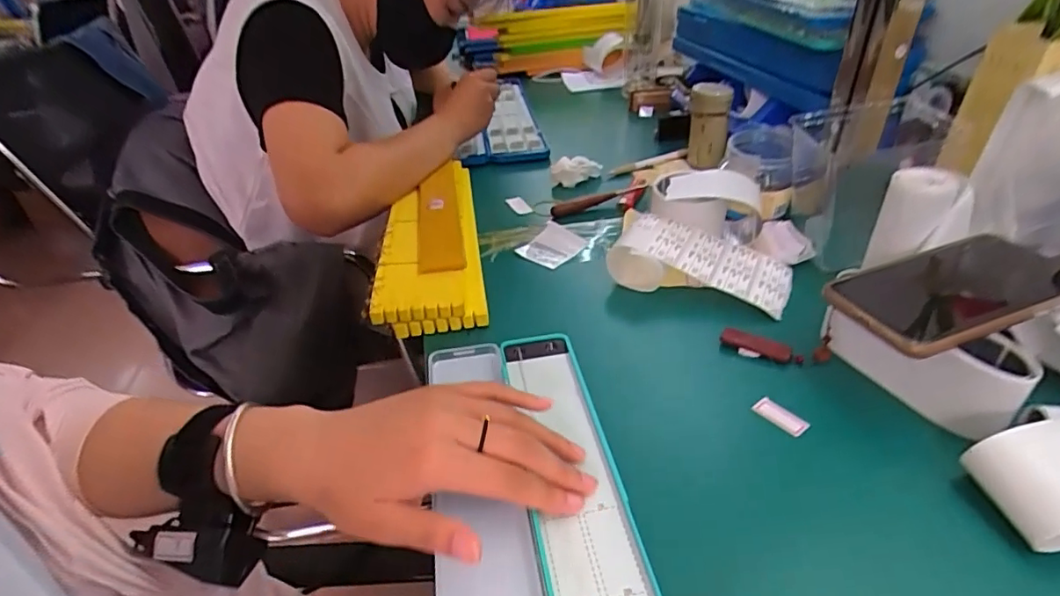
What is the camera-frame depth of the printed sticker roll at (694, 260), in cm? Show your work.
Edge pixels: (613, 245), (789, 299)
Physical size parallel to the image plane ≈ 17.2 cm
Size in the image = √((789 - 613)² + (299 - 245)²) = 184 px
Focal length ≈ 550 px
Depth = focal length · physical size / size in the image = 550 · 17.2 / 184 = 51.4 cm
